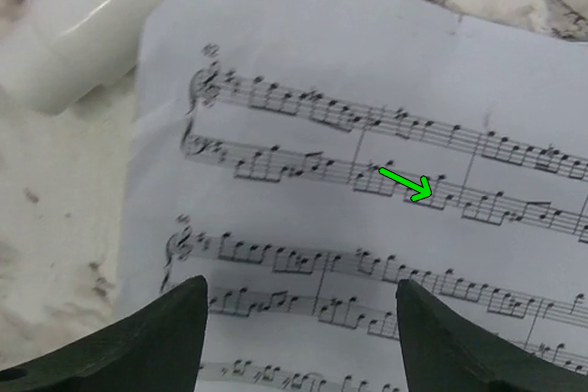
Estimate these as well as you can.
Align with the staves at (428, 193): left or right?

Right

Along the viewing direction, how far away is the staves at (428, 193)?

About 16.4 cm

